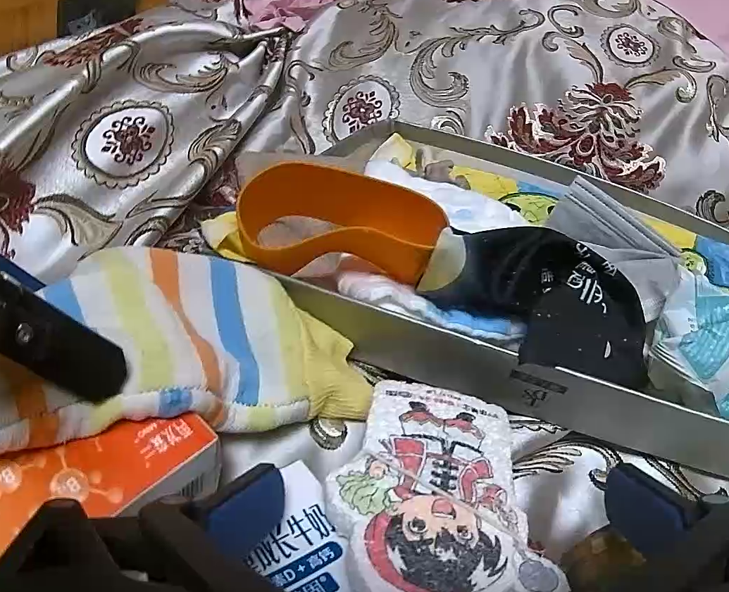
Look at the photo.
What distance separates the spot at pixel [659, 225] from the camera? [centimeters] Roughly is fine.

The camera is 37 cm from the spot at pixel [659, 225].

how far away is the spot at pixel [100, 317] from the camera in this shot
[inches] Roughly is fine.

Close to 6 in.

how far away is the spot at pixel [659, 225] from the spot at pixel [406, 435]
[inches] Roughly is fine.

It's about 13 in.

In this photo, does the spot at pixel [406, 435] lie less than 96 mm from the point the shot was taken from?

no

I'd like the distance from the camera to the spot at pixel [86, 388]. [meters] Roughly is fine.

0.13 m from the camera.

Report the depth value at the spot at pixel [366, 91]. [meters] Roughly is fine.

Depth: 0.45 m.

